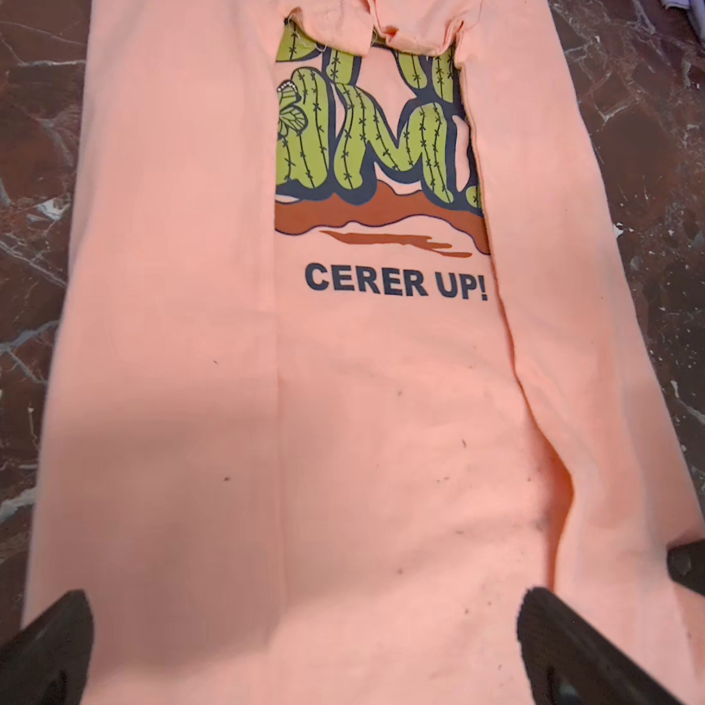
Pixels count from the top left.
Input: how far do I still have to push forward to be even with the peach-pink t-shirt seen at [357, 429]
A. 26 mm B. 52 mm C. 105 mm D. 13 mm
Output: C. 105 mm
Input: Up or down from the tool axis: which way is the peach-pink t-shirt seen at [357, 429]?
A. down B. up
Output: A. down
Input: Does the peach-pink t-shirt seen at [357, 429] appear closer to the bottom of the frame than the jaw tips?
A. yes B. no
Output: B. no
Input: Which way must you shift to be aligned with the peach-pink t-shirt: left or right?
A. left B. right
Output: B. right
